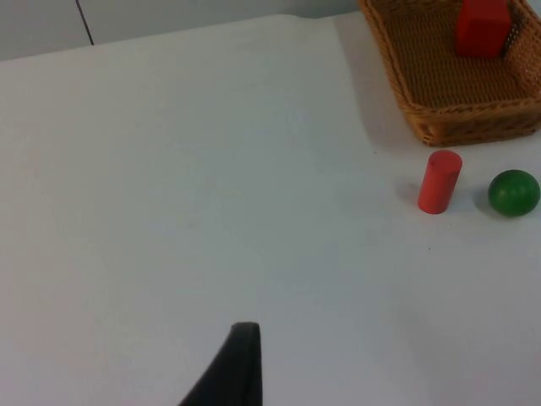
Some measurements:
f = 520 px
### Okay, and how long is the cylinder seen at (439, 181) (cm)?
6.5 cm

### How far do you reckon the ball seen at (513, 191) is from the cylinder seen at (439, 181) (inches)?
2.8 in

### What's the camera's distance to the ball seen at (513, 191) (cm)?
48.3 cm

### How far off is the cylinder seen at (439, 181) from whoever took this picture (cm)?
47.3 cm

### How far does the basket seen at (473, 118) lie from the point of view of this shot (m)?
0.534 m

